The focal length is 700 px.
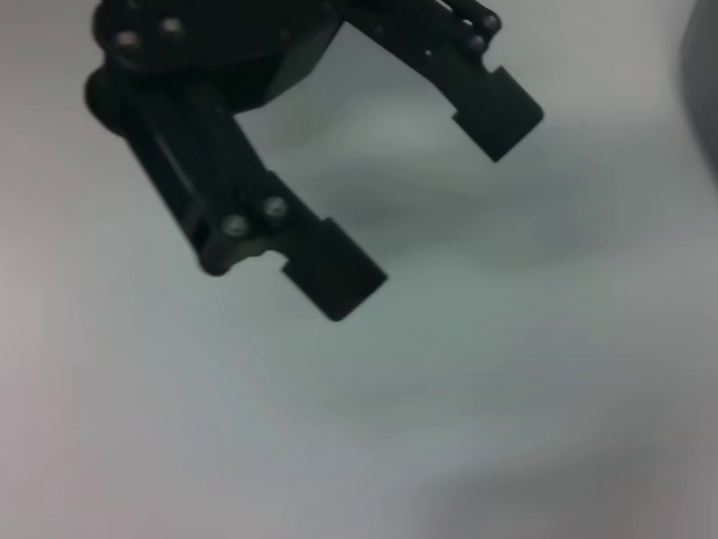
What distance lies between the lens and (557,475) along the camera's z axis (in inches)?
8.26

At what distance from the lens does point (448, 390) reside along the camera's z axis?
225mm

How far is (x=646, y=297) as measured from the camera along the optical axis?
0.24 metres

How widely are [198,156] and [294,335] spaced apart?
11.1 centimetres

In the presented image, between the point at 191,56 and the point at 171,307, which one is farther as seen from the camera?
the point at 171,307

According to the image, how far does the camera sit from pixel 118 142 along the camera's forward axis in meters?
0.28

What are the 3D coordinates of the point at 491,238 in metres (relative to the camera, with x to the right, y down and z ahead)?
(0.047, -0.011, 0.250)

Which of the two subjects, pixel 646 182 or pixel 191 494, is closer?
pixel 191 494

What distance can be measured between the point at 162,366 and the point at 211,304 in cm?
2.6

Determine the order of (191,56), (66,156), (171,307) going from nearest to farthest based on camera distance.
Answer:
1. (191,56)
2. (171,307)
3. (66,156)

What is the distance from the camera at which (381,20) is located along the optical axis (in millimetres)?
187

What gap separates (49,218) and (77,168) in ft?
0.08

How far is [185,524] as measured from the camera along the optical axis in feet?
0.69

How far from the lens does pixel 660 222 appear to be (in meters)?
0.25

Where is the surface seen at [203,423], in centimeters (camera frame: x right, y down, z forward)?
(-5.0, 4.9, 22.5)

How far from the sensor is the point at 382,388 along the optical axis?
8.90 inches

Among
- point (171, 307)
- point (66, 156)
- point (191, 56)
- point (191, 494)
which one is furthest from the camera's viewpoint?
point (66, 156)

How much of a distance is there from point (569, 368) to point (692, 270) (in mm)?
57

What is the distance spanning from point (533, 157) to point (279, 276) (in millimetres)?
105

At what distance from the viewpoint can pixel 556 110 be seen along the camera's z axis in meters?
0.28

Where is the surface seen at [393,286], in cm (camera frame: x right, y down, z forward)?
(1.2, 0.6, 24.3)

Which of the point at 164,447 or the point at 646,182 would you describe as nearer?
the point at 164,447

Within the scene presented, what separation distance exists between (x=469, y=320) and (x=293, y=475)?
0.248 ft
